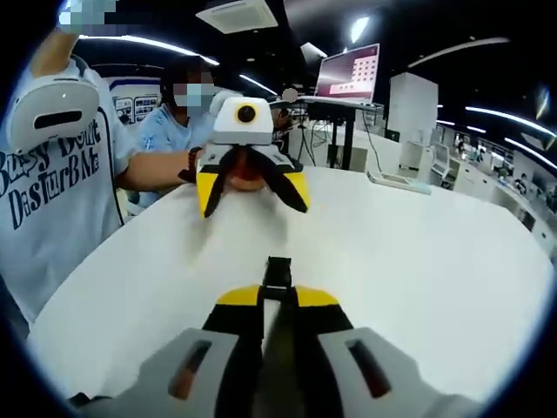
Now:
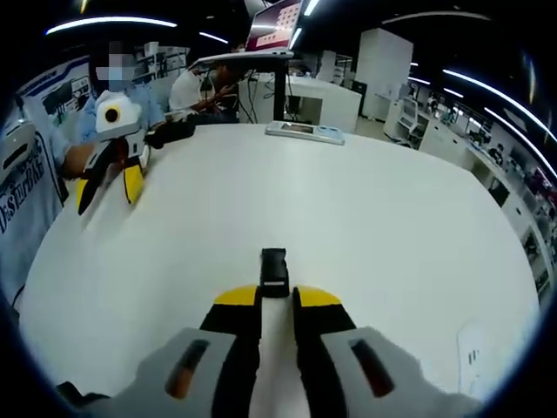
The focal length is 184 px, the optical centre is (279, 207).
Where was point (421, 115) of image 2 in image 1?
[453, 159]
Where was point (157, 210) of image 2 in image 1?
[326, 245]
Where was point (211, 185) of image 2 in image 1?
[366, 224]
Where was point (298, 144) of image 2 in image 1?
[401, 193]
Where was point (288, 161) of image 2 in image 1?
[407, 207]
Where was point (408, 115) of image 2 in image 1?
[440, 161]
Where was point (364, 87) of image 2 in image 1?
[397, 135]
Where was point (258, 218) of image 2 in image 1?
[422, 251]
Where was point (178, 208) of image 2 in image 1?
[352, 244]
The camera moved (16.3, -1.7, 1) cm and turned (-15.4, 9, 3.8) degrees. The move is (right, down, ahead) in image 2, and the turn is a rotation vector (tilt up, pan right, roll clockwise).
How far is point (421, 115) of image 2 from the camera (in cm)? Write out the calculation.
Same point in image 1: (453, 159)
Lens distortion: too large to triangulate
Depth ≈ 192.8 cm
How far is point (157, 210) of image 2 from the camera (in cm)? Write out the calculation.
Same point in image 1: (326, 245)
Lens distortion: too large to triangulate
Depth ≈ 18.2 cm
